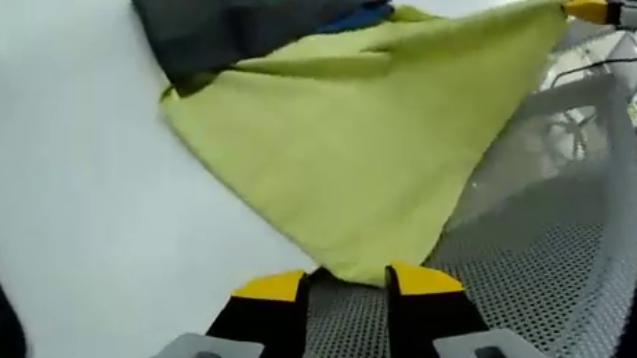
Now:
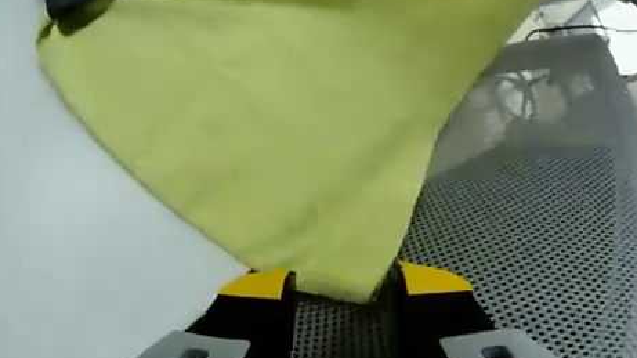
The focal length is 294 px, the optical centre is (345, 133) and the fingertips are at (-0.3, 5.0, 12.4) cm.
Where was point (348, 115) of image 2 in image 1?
[395, 162]
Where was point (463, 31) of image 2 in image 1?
[484, 87]
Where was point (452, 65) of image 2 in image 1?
[478, 117]
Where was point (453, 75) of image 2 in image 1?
[481, 125]
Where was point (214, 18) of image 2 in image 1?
[293, 91]
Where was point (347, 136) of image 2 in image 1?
[394, 177]
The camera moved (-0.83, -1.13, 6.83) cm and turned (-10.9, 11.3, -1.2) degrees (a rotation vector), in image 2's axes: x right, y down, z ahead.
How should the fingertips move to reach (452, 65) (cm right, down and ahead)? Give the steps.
In image 1: (478, 117)
Lens distortion: too large to triangulate
Depth ≈ 22.5 cm
Right of the camera ≈ 8.8 cm
Down from the camera ≈ -5.6 cm
Offset = (right, down, depth) - fingertips = (8.8, -5.6, 22.5) - (-0.3, 5.0, 12.4) = (9.1, -10.6, 10.1) cm
Between the fingers? no
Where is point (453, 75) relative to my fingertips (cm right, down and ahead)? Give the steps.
In image 1: (481, 125)
Lens distortion: too large to triangulate
Depth ≈ 22.8 cm
Right of the camera ≈ 9.0 cm
Down from the camera ≈ -4.8 cm
Offset = (right, down, depth) - fingertips = (9.0, -4.8, 22.8) - (-0.3, 5.0, 12.4) = (9.3, -9.8, 10.4) cm
Between the fingers? no
